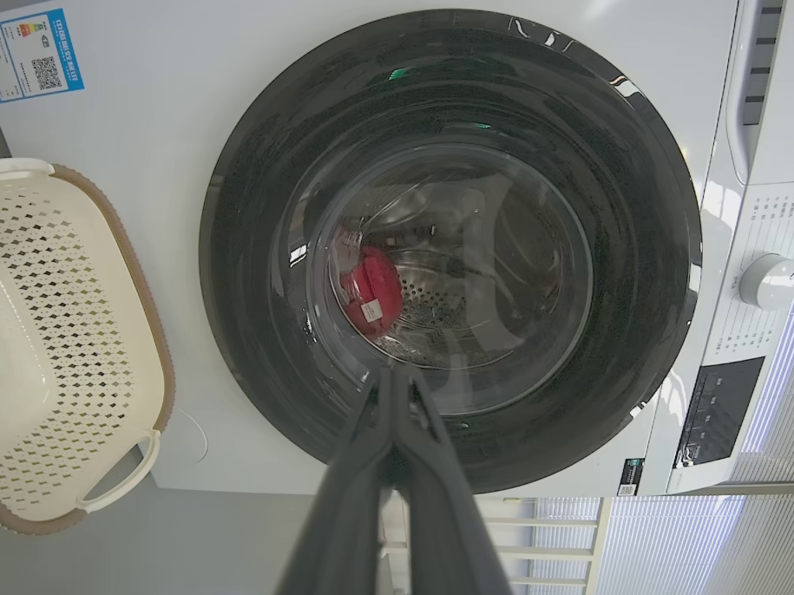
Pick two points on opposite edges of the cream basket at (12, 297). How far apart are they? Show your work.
Actual span ≈ 26.2 cm
Edges: (12, 159), (12, 529)
Span in the image = 529 - 159 = 370 px
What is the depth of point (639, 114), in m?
0.29
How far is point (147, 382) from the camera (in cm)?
45.0
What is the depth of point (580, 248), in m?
0.39
